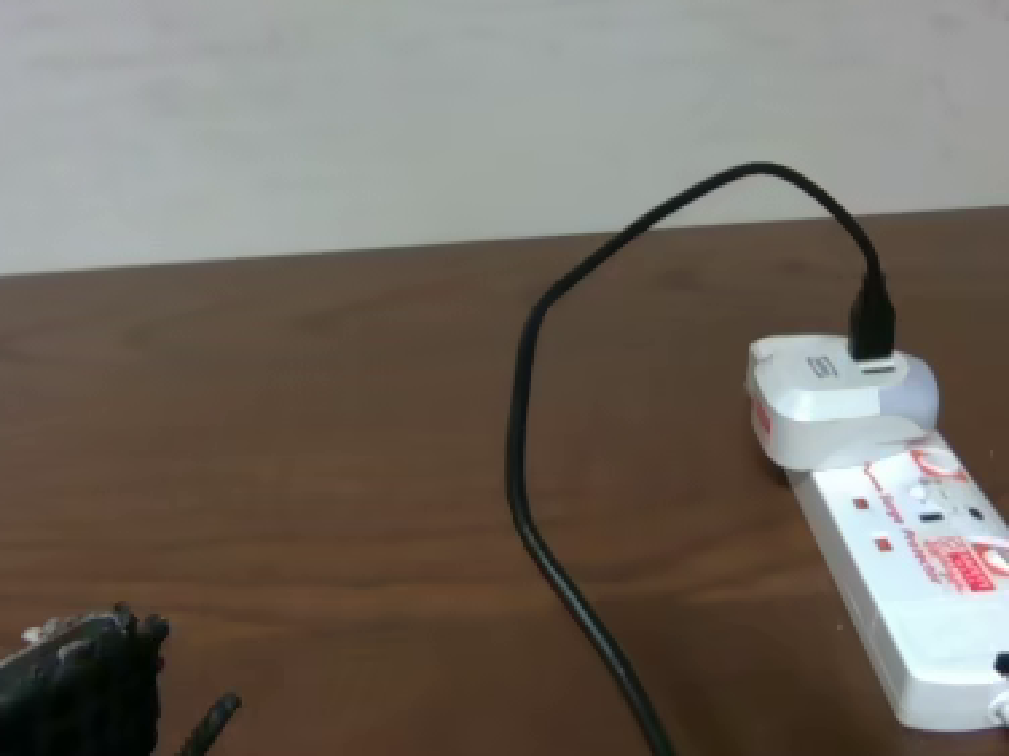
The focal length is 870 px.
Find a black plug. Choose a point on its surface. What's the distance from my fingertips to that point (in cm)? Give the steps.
Where the fingertips would meet: pixel (569, 691), depth ≈ 9.5 cm
Black plug: pixel (876, 312), depth ≈ 34.3 cm
Ahead = object depth − fingertip depth = 34.3 − 9.5 = 24.8 cm
Right of the fingertips ≈ 12.0 cm
Down from the fingertips ≈ -5.8 cm
Straight-line distance = √(ahead² + right² + down²) = √(24.8² + 12.0² + (-5.8)²) = 28.2 cm
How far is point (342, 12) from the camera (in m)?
0.539
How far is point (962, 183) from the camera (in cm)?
62.9
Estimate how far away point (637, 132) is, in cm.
59.3
